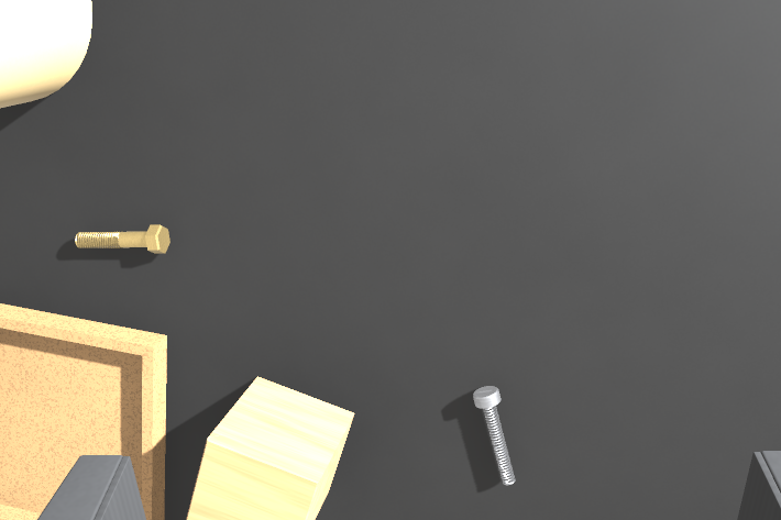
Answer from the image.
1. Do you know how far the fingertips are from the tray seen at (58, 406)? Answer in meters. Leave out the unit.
0.268
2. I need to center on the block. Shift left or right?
left
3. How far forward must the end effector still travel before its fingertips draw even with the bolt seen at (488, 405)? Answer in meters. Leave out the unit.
0.148
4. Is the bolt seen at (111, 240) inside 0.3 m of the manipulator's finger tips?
yes
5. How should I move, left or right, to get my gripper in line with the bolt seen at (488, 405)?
right
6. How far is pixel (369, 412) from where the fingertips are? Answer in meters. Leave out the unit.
0.204
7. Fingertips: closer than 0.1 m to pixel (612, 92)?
no
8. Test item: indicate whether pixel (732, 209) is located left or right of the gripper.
right
